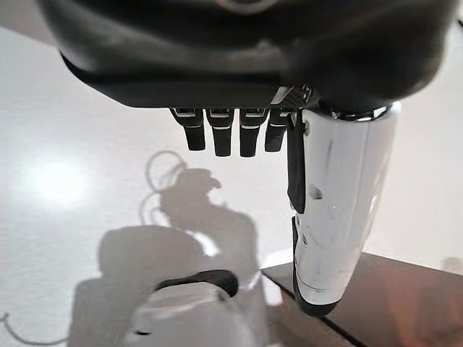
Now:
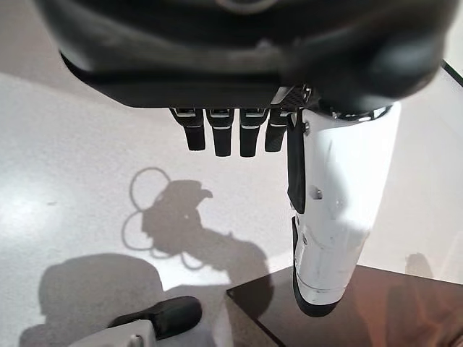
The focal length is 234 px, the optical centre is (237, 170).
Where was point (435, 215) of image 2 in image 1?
out of view
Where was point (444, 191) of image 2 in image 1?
out of view
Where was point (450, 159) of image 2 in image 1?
out of view
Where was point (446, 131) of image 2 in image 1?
out of view
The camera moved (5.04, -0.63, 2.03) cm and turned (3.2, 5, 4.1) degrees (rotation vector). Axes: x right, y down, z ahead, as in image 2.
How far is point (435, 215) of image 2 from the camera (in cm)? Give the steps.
Match in image 1: out of view, so can't triangulate
Depth by eye ≈ 82.6 cm
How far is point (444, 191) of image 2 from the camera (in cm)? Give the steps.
Match in image 1: out of view, so can't triangulate
Depth by eye ≈ 87.6 cm
